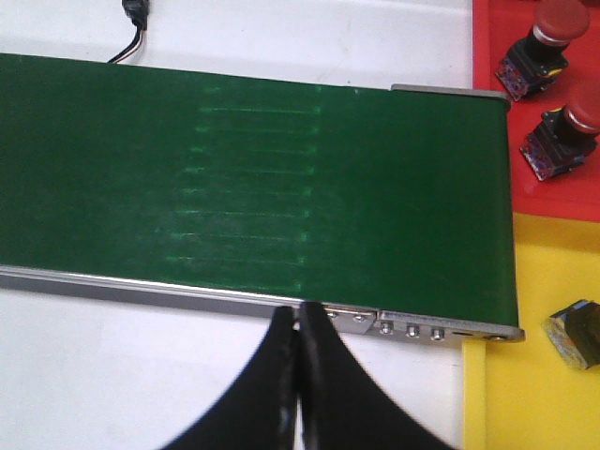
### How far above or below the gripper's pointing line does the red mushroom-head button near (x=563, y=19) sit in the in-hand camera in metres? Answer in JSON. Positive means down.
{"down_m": -0.084}

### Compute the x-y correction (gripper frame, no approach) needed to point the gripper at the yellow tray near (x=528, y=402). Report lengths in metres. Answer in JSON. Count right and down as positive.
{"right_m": 0.143, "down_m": 0.145}

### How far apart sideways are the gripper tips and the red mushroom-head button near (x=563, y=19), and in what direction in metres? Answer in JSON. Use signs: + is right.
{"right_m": 0.178}

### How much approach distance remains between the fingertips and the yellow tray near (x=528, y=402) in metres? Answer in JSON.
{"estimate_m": 0.139}

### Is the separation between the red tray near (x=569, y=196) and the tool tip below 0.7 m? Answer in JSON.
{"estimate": true}

